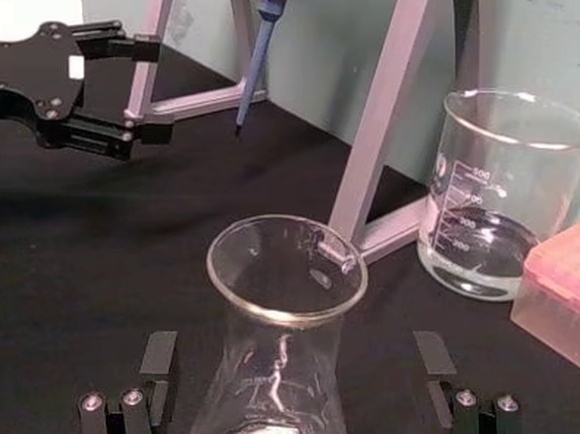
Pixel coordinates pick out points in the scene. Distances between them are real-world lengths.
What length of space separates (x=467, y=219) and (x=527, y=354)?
86 mm

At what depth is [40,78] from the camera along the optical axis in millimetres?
323

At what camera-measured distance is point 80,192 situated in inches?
18.05

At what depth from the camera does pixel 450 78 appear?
467mm

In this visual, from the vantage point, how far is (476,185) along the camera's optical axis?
1.164 ft

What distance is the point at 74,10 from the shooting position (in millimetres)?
1028

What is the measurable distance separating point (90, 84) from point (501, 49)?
1.501 ft

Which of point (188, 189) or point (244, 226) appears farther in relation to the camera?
point (188, 189)

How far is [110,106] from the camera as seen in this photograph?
0.613 metres

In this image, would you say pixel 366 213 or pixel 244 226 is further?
pixel 366 213

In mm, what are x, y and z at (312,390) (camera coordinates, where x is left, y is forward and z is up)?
(-6, 170, -49)

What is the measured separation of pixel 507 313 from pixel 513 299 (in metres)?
0.014

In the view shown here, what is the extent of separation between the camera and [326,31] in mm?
566

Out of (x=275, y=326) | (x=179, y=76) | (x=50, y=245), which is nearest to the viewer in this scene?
(x=275, y=326)

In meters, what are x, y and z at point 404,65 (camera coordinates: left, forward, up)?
(-0.068, 0.342, 0.091)

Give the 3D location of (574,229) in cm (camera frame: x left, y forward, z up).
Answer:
(-18.2, 37.7, -0.7)

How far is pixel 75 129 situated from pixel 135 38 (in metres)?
0.090

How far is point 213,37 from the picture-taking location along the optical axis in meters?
0.726

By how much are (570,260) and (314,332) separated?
25.3 centimetres

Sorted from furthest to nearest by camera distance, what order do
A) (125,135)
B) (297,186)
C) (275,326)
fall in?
(297,186) > (125,135) > (275,326)

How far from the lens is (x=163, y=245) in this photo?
0.411 m

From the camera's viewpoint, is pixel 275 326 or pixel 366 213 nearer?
pixel 275 326

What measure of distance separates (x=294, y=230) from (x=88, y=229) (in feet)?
0.906
